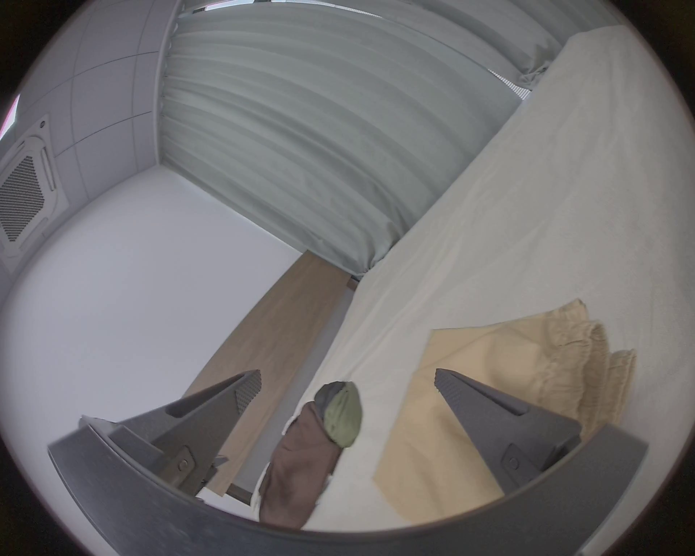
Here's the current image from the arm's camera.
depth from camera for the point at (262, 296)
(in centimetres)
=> 112cm
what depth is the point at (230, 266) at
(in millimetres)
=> 1132mm
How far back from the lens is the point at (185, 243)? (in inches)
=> 42in
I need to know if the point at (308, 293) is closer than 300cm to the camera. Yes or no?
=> Yes
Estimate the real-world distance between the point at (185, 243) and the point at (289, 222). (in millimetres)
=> 781mm
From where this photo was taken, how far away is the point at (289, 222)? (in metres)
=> 1.31m
